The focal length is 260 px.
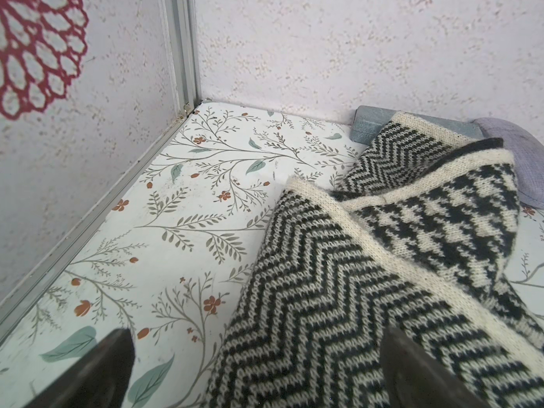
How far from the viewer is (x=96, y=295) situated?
0.661 feet

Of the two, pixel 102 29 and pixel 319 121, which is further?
pixel 319 121

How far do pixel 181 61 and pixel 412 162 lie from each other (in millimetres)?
360

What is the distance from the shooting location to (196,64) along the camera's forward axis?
1.373 feet

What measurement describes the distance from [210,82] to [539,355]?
0.470 metres

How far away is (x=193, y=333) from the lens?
188mm

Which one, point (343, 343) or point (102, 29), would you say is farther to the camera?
point (102, 29)

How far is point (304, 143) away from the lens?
35.6 centimetres

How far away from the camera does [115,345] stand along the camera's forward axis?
8.4 cm

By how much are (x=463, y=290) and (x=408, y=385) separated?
13.9 cm

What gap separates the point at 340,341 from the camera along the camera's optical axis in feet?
0.542

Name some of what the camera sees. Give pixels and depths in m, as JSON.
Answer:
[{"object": "black-and-white knit scarf", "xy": [332, 305], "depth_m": 0.178}]

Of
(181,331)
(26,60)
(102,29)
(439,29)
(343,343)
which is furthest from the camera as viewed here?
(439,29)

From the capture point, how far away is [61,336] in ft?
0.593

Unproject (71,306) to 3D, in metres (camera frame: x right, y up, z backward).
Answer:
(-0.150, -0.071, -0.195)

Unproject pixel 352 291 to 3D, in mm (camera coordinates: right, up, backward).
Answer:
(55, -56, -185)

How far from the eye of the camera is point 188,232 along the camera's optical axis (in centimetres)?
24.5

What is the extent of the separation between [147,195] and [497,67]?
455 mm
